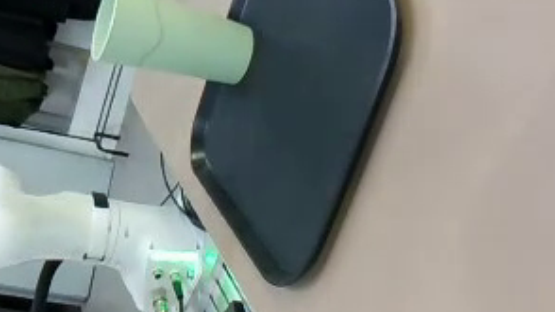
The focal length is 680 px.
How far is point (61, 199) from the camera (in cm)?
105.1
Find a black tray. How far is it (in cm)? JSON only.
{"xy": [282, 135], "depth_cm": 62.1}
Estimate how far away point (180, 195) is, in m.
1.186
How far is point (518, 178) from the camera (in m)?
0.347
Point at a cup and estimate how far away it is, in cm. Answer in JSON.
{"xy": [144, 27], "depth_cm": 66.1}
